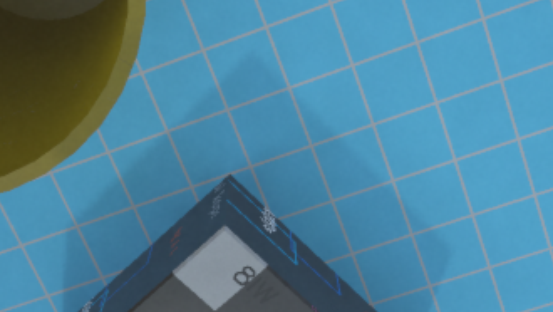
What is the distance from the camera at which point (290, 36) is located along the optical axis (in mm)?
224

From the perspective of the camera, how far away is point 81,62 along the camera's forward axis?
0.570 ft

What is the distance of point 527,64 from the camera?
0.23 meters

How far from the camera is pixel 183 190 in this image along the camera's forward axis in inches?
9.52

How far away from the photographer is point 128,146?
236 millimetres

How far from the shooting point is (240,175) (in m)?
0.24

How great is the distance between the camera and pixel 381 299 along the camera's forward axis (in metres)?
0.26

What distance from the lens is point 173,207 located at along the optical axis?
24.4 centimetres
